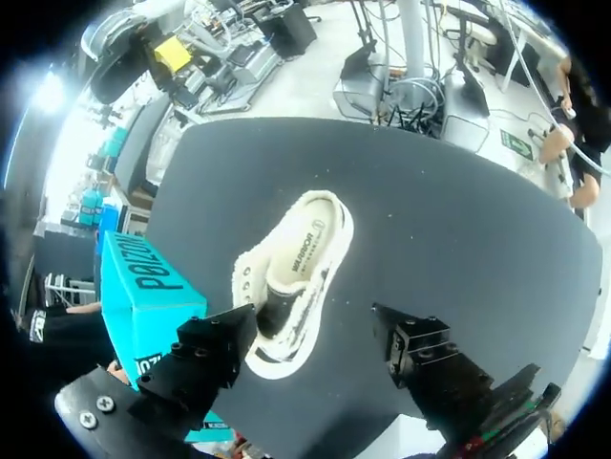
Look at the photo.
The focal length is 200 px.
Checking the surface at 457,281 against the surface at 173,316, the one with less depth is the surface at 457,281.
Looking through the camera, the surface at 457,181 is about 22.4 cm away.
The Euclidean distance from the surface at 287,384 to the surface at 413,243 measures 27.8 cm.
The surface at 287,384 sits 24.6 cm from the camera.
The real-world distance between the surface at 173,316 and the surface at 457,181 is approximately 47.8 cm.
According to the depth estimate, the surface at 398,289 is 22.9 cm from the camera.
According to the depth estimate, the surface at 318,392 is 22.6 cm from the camera.
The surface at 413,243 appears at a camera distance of 23.6 cm.
